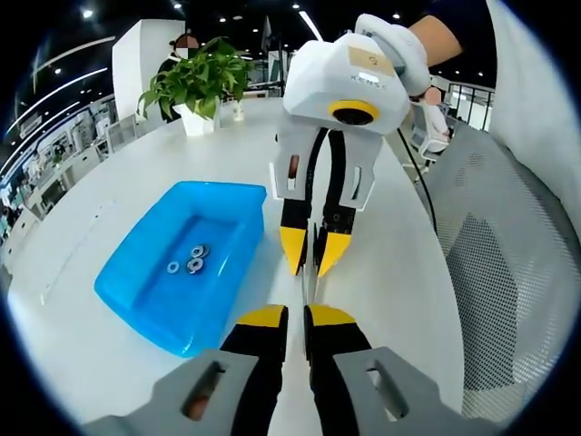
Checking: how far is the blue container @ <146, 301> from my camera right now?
0.136 m.
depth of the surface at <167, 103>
0.432 m or so.
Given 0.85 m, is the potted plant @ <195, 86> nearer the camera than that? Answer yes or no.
Yes
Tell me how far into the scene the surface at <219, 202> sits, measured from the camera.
About 0.210 m from the camera.
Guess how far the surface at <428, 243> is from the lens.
The camera is 0.199 m from the surface at <428, 243>.
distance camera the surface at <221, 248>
Its depth is about 0.194 m.
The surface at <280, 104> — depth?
Around 1.030 m.
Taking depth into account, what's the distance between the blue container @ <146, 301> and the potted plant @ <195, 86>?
Somewhere around 0.556 m.
